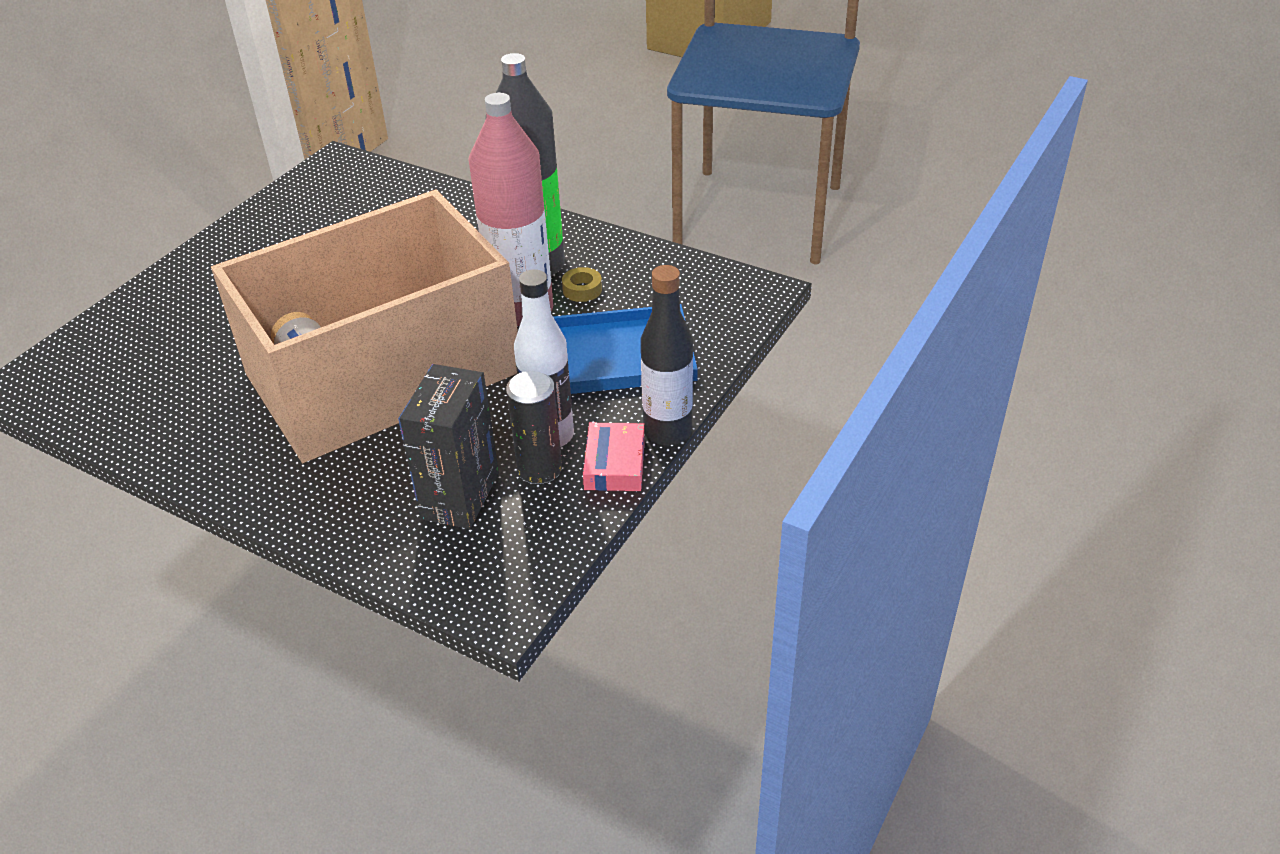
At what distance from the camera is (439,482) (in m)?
1.301

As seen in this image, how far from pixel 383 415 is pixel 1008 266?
0.744 meters

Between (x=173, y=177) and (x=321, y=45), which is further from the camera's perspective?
(x=173, y=177)

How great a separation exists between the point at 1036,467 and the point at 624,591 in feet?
3.147

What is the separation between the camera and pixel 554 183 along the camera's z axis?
161.3 cm

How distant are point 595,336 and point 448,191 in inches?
17.53

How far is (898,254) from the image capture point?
322.2 cm

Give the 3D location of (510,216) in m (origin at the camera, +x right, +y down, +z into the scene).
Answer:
(-0.162, -0.264, 1.495)

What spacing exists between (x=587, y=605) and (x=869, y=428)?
60.01 inches

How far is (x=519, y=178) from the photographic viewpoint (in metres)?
1.464

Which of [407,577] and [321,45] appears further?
[321,45]

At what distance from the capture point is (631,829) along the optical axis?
79.35 inches

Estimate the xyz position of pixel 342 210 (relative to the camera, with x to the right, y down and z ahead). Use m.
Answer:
(-0.457, -0.333, 1.835)

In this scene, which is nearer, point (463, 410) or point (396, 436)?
point (463, 410)

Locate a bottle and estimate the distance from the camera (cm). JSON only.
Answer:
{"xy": [666, 363], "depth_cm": 134.7}

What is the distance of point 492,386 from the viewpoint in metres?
1.522

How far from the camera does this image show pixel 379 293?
1.584 metres

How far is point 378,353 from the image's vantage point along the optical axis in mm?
1396
